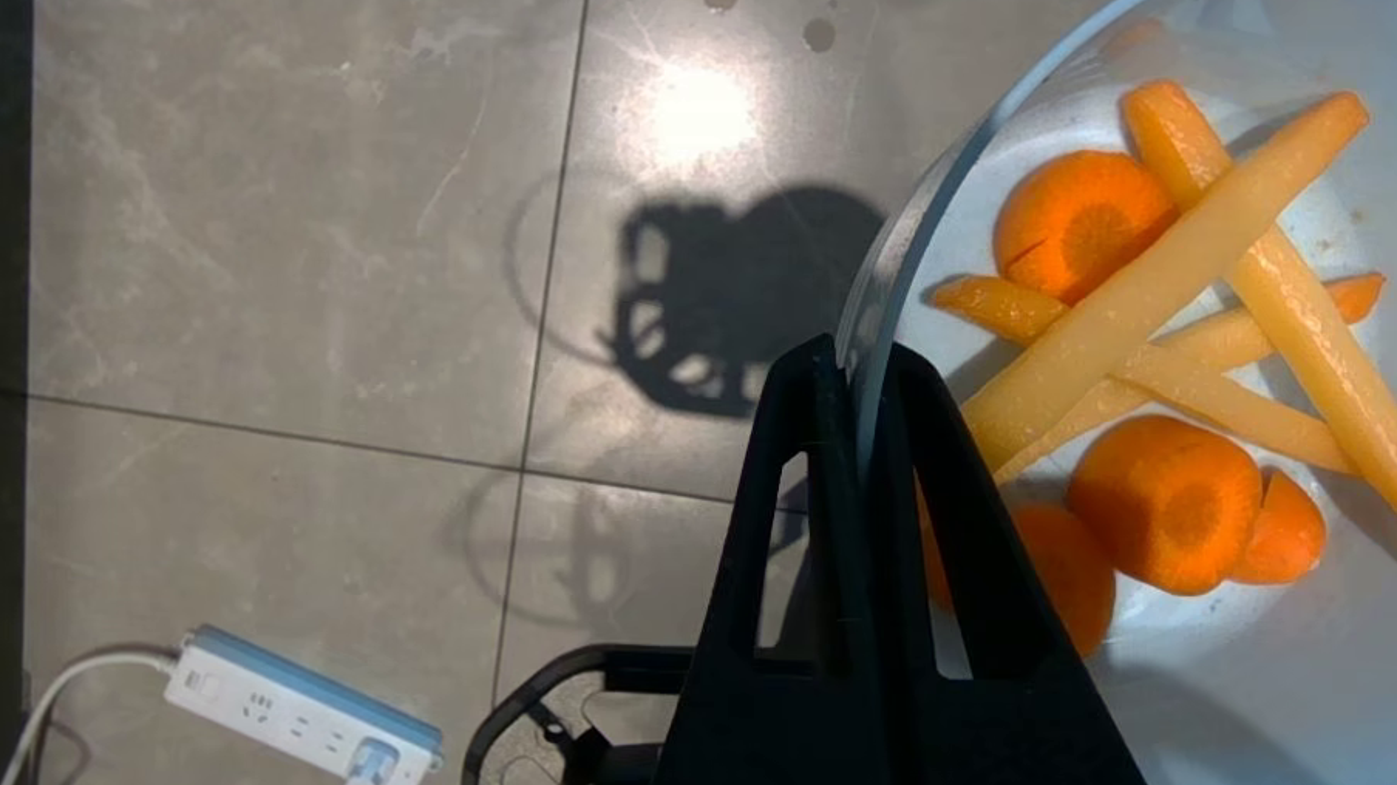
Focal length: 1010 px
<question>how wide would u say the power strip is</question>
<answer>Side to side, the width of the power strip is about 64mm.</answer>
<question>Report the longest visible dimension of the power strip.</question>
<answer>Based on the photo, the length of the power strip is estimated at 214mm.</answer>
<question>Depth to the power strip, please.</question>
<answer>The distance between the camera and the power strip comes out to 777mm.</answer>
